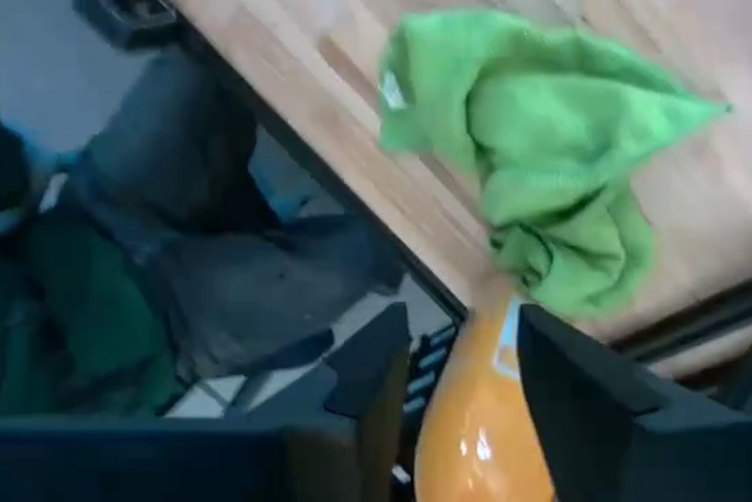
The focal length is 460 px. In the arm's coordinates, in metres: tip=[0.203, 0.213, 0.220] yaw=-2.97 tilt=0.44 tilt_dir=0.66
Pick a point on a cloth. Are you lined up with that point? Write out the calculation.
Cloth: at (559, 154)
Where the gripper would land: (576, 119)
Error right in the picture ≈ -0.007 m
Error up in the picture ≈ -0.022 m
Picture right, in the arm's axes = (cos(yaw), sin(yaw)) = (cos(-2.97), sin(-2.97)) = (-0.985, -0.171)
Picture up, in the arm's axes = (-sin(yaw), cos(yaw)) = (0.171, -0.985)
Move = error right × picture right + error up × picture up = -0.007 × (-0.985, -0.171) + (-0.022) × (0.171, -0.985) = (0.003, 0.023) m
Target = tip + move = (0.203, 0.213) + (0.003, 0.023) = (0.206, 0.236) m
Length of the move = √(0.003² + 0.023²) = 0.023 m
Lined up (within 0.02 m)? 0.023 ≥ 0.02, so no
